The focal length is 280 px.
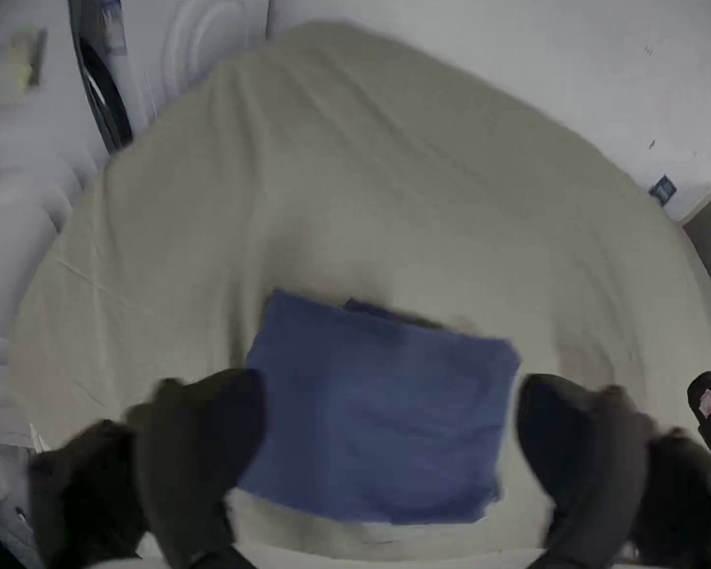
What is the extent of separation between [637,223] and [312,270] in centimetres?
92.8

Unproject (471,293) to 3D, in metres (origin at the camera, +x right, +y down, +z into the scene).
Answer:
(0.127, 0.012, 0.286)

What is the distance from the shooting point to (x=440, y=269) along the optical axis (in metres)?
0.290

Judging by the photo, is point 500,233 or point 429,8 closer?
point 500,233

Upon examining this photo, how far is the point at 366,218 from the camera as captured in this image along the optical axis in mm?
297

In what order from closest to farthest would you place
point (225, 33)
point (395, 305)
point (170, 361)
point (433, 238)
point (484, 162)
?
point (170, 361) < point (395, 305) < point (433, 238) < point (484, 162) < point (225, 33)

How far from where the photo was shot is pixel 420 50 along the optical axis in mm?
663

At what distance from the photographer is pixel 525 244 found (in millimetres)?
336

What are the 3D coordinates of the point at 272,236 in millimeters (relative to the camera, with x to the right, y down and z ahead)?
(-83, -46, 267)

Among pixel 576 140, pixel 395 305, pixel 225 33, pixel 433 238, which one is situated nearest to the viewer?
pixel 395 305

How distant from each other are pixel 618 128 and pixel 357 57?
1049mm

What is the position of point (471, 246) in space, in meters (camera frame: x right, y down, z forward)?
(0.140, -0.044, 0.312)

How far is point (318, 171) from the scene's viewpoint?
1.025ft

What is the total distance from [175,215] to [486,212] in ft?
1.270

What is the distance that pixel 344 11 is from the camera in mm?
598

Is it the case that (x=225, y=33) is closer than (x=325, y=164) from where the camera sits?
No

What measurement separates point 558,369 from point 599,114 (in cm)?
104.9

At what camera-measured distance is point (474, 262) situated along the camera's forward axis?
303mm

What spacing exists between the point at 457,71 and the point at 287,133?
0.664 meters

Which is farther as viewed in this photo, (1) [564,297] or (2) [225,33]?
(2) [225,33]

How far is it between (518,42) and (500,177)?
657mm

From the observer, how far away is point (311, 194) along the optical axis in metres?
0.297

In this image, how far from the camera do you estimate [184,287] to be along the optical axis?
22.8 centimetres
